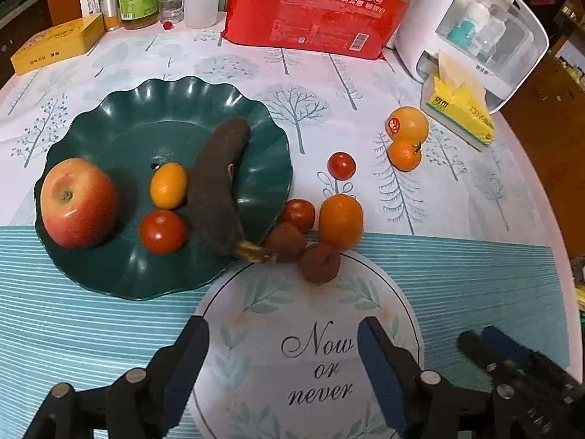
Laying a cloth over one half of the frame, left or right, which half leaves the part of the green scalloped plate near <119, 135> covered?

Left

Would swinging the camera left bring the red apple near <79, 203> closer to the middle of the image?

Yes

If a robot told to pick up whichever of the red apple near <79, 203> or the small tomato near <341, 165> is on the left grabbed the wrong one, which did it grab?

The small tomato

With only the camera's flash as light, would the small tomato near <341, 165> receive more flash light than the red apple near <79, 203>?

No

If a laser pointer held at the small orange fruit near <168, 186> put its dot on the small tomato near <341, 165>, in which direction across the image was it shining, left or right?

Right

